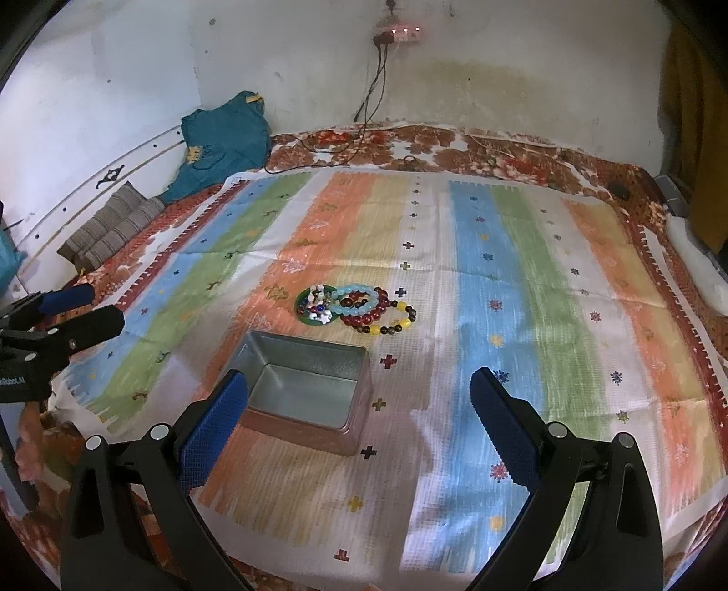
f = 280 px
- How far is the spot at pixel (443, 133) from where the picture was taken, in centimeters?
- about 83 centimeters
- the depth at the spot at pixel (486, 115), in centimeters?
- about 79 centimeters
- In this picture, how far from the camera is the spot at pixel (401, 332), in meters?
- about 0.36 meters
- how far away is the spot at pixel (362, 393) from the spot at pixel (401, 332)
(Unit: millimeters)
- about 122 millimeters
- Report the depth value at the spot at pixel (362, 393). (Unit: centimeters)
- about 26 centimeters
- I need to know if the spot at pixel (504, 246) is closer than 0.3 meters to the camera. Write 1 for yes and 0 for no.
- 0
